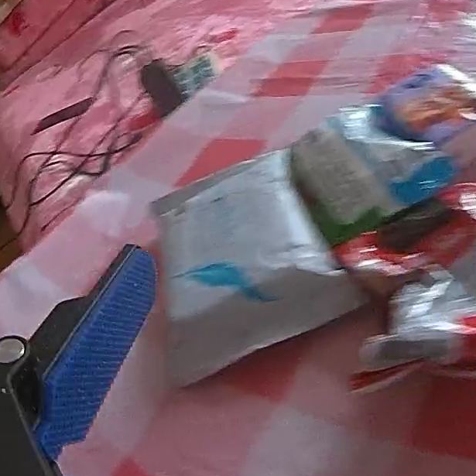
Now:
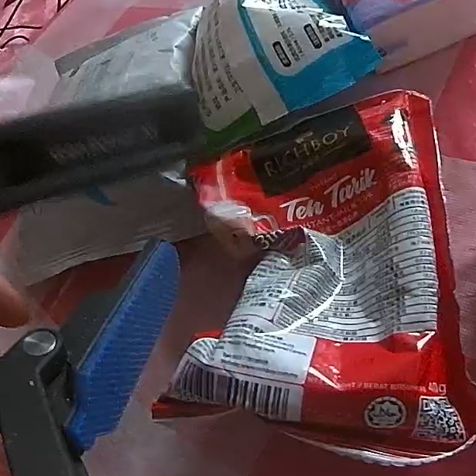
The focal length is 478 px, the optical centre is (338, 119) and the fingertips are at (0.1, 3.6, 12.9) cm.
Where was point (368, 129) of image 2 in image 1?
[452, 206]
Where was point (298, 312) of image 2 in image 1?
[436, 306]
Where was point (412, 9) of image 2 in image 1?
[463, 131]
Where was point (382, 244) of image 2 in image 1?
out of view
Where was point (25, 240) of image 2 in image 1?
[184, 344]
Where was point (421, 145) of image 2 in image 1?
out of view
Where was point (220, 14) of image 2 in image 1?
[329, 146]
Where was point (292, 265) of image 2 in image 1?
[423, 286]
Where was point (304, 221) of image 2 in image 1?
[423, 265]
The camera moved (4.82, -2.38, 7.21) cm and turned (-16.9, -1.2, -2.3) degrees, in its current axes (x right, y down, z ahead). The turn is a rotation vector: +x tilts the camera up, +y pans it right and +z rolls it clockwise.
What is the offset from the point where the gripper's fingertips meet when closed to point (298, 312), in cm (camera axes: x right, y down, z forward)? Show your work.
Same point in image 1: (436, 306)
Lens distortion: large, but it mostly cancels out here
Corrected for the turn = (436, 306) rotated by (16.9, 1.2, 2.3) degrees = (435, 160)
Disparity in y = 160 - 312 = -152 px
Pixels from centre = 160 - 119 = 41 px
Depth = (focal length · move down - pixels from centre · move ahead) / disparity = (478 · (-2.38) - 41 · 7.21) / (-152) = (-1137.64 - 295.61) / (-152) = -1433.25 / (-152) = 9.4 cm
Right of the camera ≈ -0.8 cm
Down from the camera ≈ 4.1 cm
Offset = (right, down, depth) - fingertips = (-0.8, 4.1, 9.4) - (0.1, 3.6, 12.9) = (-0.9, 0.5, -3.5) cm
Between the fingers? maybe
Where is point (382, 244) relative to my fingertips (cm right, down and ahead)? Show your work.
Same point in image 1: out of view, so can't triangulate
Depth ≈ 11.2 cm
Right of the camera = (x - centre x) · depth / focal length = (382 - 338) · 11.2 / 478 = 1.0 cm
Down from the camera = (y - centre y) · depth / focal length = (244 - 119) · 11.2 / 478 = 2.9 cm
Offset = (right, down, depth) - fingertips = (1.0, 2.9, 11.2) - (0.1, 3.6, 12.9) = (0.9, -0.7, -1.7) cm
Between the fingers? maybe
